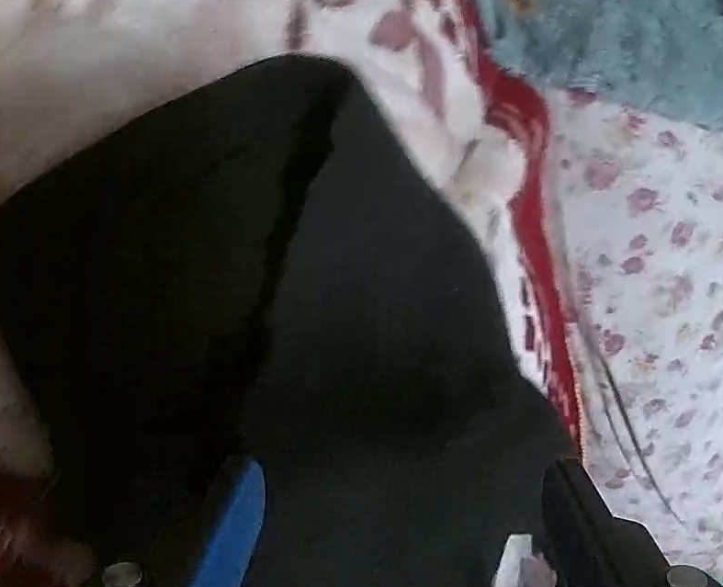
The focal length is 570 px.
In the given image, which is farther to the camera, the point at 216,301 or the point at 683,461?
the point at 683,461

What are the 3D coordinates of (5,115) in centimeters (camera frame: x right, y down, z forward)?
(-8.3, -4.3, 10.9)

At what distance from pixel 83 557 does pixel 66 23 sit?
13.4 centimetres

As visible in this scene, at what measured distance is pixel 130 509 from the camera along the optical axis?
0.422 ft

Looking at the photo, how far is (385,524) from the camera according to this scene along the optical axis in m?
0.198

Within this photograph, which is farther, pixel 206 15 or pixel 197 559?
pixel 206 15

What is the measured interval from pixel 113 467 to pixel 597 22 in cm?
42.3

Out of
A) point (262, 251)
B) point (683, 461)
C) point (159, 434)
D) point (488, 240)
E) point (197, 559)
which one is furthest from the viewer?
point (683, 461)

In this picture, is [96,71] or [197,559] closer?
[197,559]

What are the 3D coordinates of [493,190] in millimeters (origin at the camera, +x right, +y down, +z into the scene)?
(66, -53, 278)

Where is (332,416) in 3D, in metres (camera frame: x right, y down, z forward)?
(-0.010, 0.039, 0.179)

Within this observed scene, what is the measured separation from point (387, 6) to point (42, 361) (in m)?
0.217

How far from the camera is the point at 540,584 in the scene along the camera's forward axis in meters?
0.421

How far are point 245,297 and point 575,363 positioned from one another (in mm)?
512

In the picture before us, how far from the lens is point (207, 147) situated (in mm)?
147

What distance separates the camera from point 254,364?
0.159 meters

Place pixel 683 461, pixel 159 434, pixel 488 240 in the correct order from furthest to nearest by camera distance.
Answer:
pixel 683 461 > pixel 488 240 > pixel 159 434

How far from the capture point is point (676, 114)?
401mm

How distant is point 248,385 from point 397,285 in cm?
6.8

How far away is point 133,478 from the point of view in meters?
0.131

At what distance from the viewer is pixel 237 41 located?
0.166 metres

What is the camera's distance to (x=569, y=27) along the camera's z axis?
38.0cm

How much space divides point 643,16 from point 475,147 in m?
0.218
